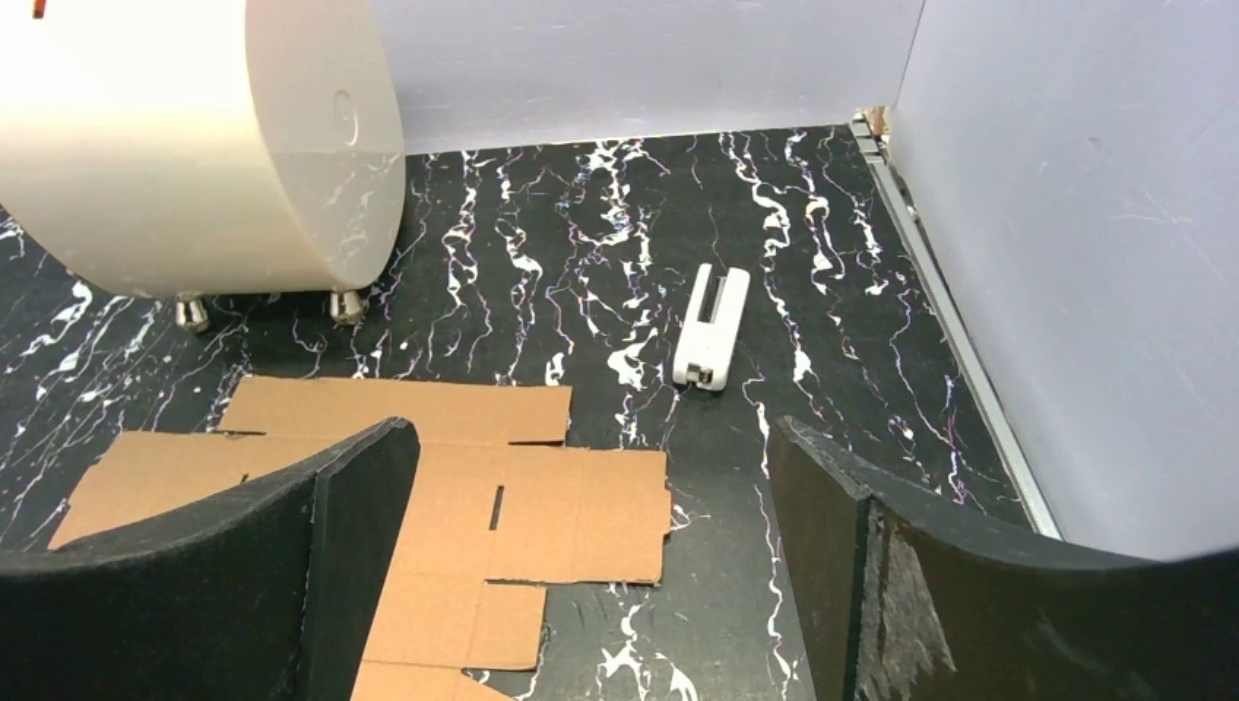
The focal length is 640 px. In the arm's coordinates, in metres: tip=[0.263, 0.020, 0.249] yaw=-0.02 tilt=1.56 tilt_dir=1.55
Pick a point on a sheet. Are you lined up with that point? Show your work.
Sheet: at (541, 503)
Going straight down, the gripper lands at: (637, 675)
Gap right in the picture ≈ -0.058 m
Gap up in the picture ≈ 0.101 m
Picture right, in the arm's axes = (cos(yaw), sin(yaw)) = (cos(-0.02), sin(-0.02)) = (1.000, -0.020)
Picture up, in the arm's axes = (-sin(yaw), cos(yaw)) = (0.020, 1.000)
Move = gap right × picture right + gap up × picture up = -0.058 × (1.000, -0.020) + 0.101 × (0.020, 1.000) = (-0.056, 0.102) m
New position = tip + move = (0.263, 0.020) + (-0.056, 0.102) = (0.207, 0.122) m
Distance to move = √((-0.056)² + 0.102²) = 0.116 m
Lined up (within 0.02 m)? 0.116 ≥ 0.02, so no
